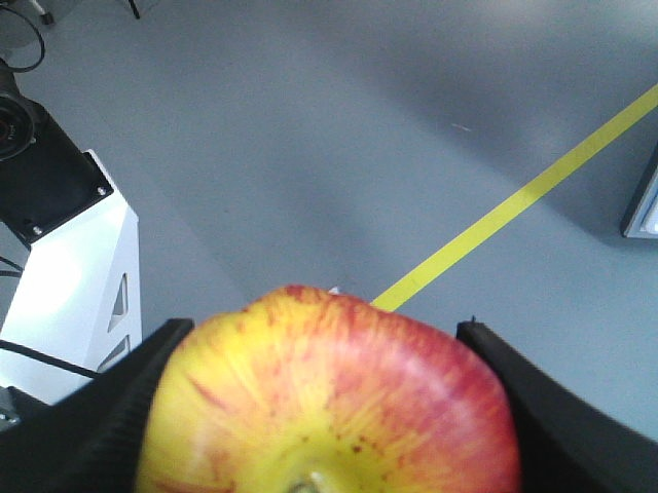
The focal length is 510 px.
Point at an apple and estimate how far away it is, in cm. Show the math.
Location: (312, 390)
Edges: (157, 389), (502, 389)
Size in pixels = 502 − 157 = 345 px
Actual size ≈ 6.0 cm
Depth = focal length × actual size ÷ size in pixels = 510 × 6.0 ÷ 345 = 8.9 cm
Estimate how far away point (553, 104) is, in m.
1.557
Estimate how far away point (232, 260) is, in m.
1.368
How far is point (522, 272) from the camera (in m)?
1.225
